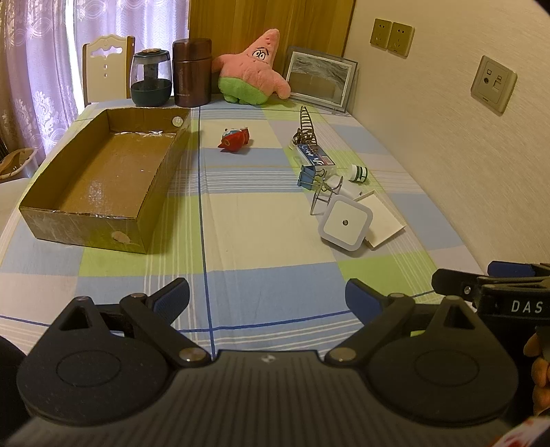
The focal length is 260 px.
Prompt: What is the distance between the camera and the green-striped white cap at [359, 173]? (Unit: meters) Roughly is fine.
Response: 0.46

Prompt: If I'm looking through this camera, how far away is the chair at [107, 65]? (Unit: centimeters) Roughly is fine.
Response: 98

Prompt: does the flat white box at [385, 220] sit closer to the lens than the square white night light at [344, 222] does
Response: no

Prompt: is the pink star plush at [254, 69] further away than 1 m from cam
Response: no

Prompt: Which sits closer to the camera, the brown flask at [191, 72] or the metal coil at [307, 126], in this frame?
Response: metal coil

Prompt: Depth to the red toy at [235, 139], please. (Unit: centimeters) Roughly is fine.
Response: 48

